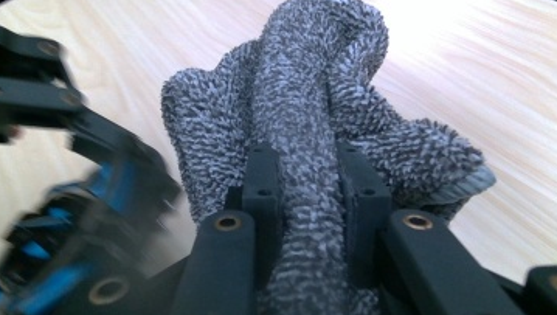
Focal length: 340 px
[INFO] Euclidean distance the fuzzy grey cloth at pixel (x=317, y=79) to the surface at (x=363, y=289): 0.064 metres
[INFO] depth order the surface at (x=149, y=93) vs the fuzzy grey cloth at pixel (x=317, y=79) - farther: the surface at (x=149, y=93)
[INFO] real distance the surface at (x=28, y=245) to the surface at (x=295, y=169): 0.107 metres
[INFO] camera range to the surface at (x=53, y=157): 0.280 metres
